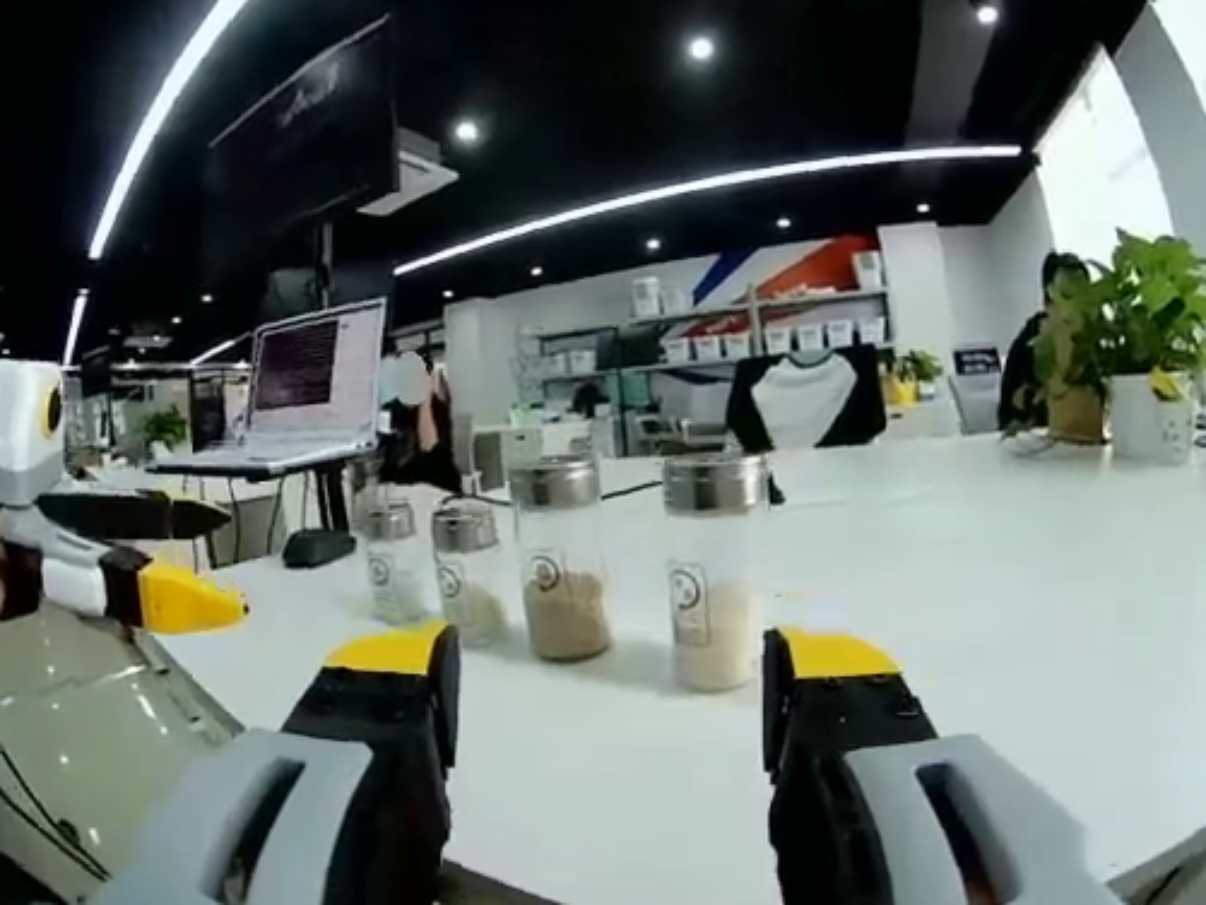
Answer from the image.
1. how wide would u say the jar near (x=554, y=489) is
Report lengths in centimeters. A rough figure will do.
5 centimeters
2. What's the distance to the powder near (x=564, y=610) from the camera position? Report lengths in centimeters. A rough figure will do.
28 centimeters
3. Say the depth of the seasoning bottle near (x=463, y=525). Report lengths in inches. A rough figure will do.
12 inches
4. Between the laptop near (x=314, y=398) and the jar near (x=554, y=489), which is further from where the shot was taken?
the laptop
